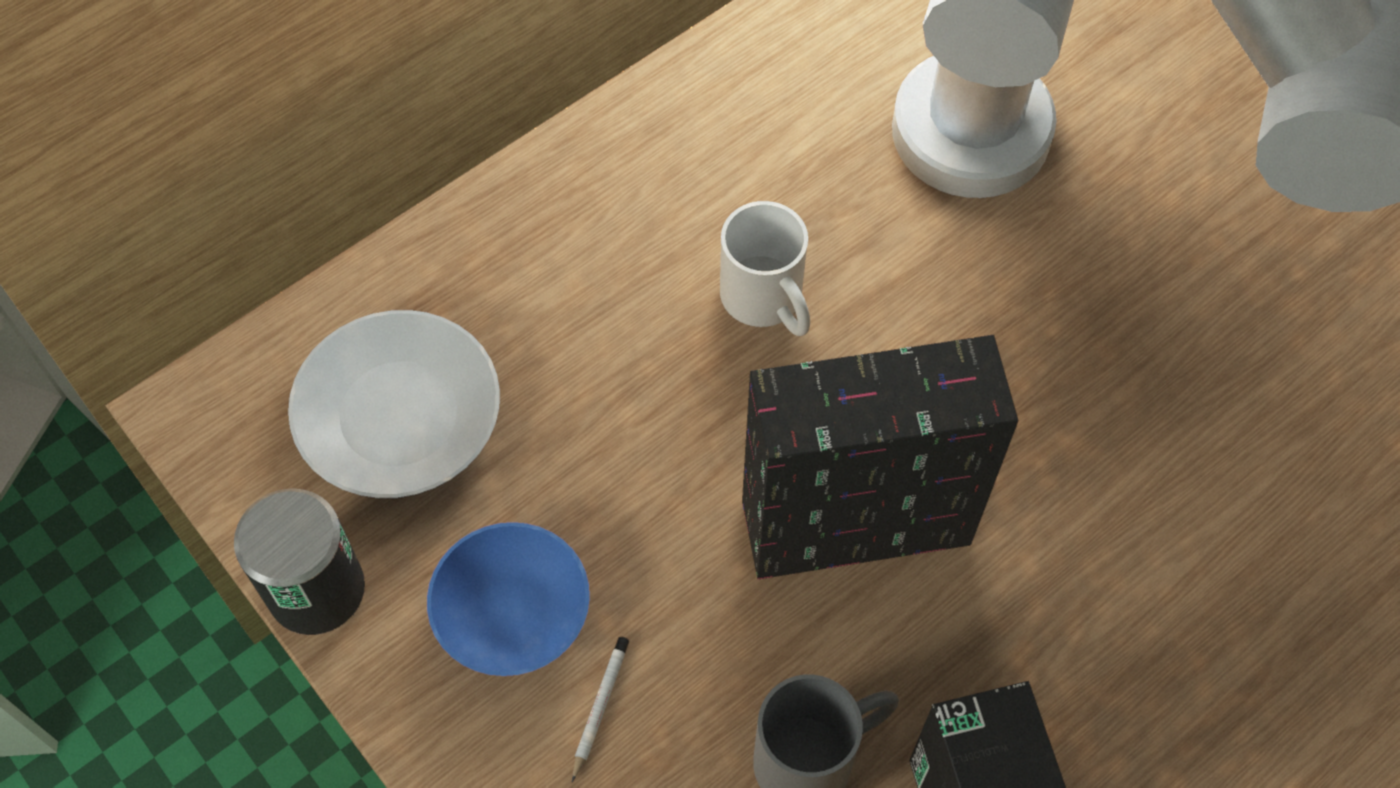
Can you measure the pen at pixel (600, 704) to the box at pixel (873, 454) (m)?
0.29
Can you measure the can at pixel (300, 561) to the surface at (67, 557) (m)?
1.17
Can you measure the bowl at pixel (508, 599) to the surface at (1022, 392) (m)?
0.44
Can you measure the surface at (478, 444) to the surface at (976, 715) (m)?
0.45
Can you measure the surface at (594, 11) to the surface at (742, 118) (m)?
0.24
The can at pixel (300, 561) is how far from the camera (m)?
1.18
